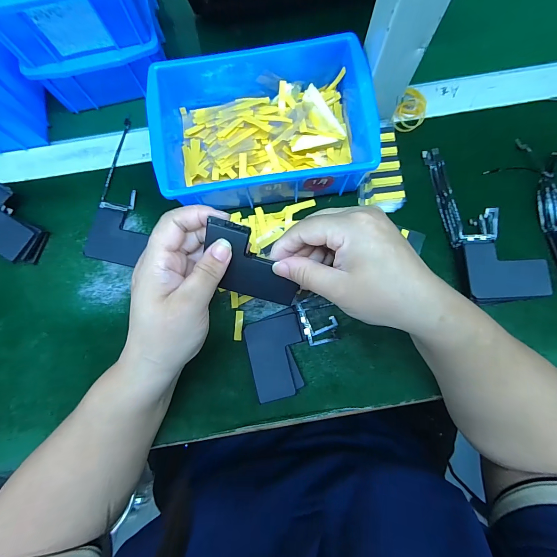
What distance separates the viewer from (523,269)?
0.285m

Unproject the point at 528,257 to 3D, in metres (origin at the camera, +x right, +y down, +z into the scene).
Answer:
(0.257, -0.021, 0.306)

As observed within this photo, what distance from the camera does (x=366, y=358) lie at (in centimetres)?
29.6

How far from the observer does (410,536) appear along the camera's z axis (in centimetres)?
20.0

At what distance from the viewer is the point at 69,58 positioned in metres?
0.298

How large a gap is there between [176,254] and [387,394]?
0.768ft

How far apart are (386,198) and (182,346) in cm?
24.5

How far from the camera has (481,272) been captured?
0.285m

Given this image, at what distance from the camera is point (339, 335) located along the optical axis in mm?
299

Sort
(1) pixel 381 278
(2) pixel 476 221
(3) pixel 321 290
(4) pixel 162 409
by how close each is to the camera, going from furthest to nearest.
1. (2) pixel 476 221
2. (4) pixel 162 409
3. (3) pixel 321 290
4. (1) pixel 381 278

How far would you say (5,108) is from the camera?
0.958ft

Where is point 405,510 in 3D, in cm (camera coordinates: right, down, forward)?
(9.4, 17.2, 21.5)

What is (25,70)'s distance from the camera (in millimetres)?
298

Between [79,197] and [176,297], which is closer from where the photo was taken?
[176,297]

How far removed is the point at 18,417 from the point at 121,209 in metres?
0.228

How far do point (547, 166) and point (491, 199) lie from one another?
0.062 m

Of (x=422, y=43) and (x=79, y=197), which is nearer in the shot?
(x=422, y=43)

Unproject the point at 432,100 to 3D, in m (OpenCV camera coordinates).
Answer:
(0.176, -0.202, 0.347)

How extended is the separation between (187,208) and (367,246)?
4.79 inches

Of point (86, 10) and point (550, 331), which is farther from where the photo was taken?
point (550, 331)

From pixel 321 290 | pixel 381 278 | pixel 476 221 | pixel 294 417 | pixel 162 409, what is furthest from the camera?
pixel 476 221

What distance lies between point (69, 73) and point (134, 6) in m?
0.096

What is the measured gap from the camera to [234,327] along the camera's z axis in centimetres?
30.4
